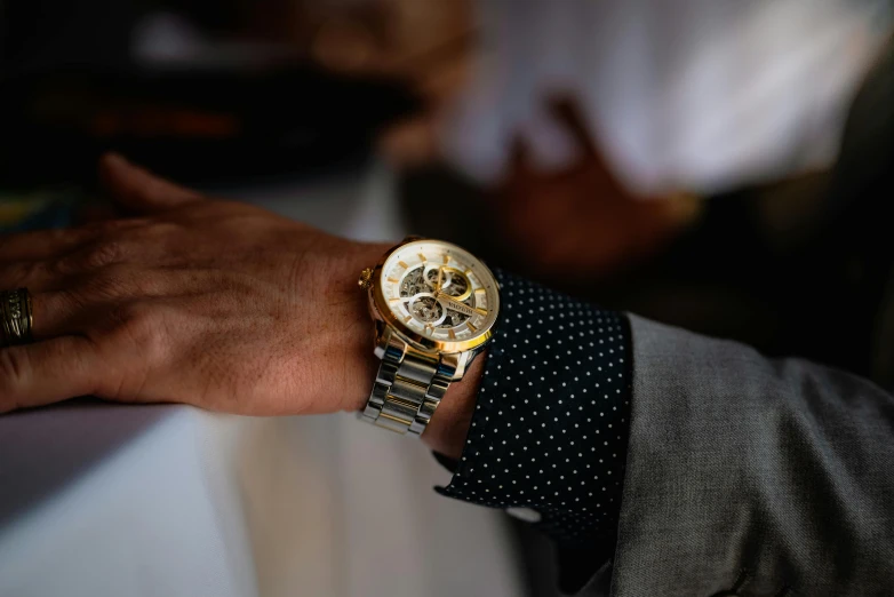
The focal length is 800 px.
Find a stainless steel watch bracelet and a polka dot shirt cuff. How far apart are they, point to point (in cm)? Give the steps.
Stainless steel watch bracelet: at (407, 389), depth ≈ 24.8 cm
Polka dot shirt cuff: at (551, 415), depth ≈ 25.0 cm
Gap across the image ≈ 4.6 cm
Depth gap = 25.0 − 24.8 = 0.2 cm
Straight-line distance = √(gap across the image² + depth gap²) = √(4.6² + 0.2²) = 4.6 cm
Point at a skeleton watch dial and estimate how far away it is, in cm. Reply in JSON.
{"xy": [439, 292], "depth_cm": 26.1}
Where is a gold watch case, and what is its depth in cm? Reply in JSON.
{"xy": [426, 267], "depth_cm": 26.7}
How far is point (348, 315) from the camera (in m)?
0.257
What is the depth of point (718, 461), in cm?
24.2
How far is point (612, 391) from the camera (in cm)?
25.5
